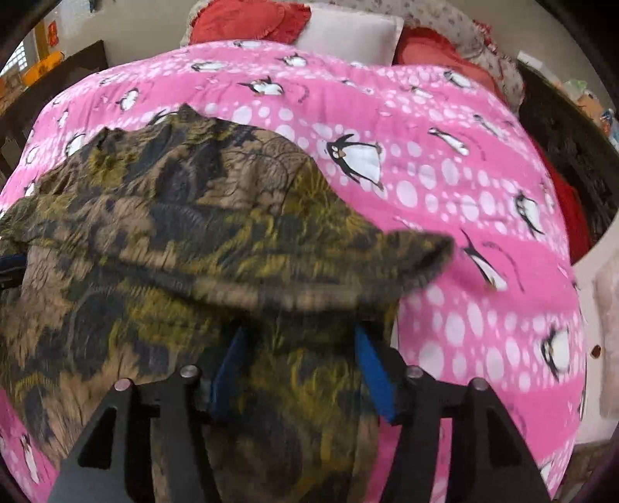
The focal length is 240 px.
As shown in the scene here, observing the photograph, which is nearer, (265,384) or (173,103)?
(265,384)

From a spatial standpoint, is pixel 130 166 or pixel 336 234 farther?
pixel 130 166

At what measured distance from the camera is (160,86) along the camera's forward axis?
182mm

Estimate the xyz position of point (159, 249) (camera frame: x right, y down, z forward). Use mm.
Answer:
(-72, -8, 108)

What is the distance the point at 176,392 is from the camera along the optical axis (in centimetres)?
6.3

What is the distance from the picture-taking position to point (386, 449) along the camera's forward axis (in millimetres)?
91

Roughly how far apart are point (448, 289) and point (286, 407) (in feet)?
0.399

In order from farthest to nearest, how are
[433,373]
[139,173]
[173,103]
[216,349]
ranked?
1. [173,103]
2. [139,173]
3. [433,373]
4. [216,349]

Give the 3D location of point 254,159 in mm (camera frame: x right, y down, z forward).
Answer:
(-30, -71, 148)

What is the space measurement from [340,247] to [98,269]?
5.47 inches

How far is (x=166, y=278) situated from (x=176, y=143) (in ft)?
0.393

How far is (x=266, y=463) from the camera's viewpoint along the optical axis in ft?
0.258

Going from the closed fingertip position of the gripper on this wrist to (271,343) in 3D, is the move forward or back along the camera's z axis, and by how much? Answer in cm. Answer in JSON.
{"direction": "back", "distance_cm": 2.2}

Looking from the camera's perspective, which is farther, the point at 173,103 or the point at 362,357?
the point at 173,103

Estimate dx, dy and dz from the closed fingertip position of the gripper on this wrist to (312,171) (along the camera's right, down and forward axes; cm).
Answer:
(0.7, -9.6, 1.6)

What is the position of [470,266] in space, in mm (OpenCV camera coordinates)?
(115, 1, 130)

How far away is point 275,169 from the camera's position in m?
0.145

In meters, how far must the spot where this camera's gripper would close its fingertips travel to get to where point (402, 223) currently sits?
0.101

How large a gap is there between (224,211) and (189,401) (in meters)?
0.093

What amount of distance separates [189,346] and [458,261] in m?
0.169

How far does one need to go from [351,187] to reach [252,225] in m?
0.088

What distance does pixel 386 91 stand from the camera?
22.2cm

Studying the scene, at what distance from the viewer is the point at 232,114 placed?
0.540 feet

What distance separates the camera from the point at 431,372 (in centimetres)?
11.3

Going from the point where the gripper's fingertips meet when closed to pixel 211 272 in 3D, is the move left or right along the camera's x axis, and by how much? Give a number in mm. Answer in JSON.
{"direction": "left", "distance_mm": 41}

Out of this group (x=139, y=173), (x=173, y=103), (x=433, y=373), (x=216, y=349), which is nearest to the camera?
(x=216, y=349)

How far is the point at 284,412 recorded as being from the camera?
0.309ft
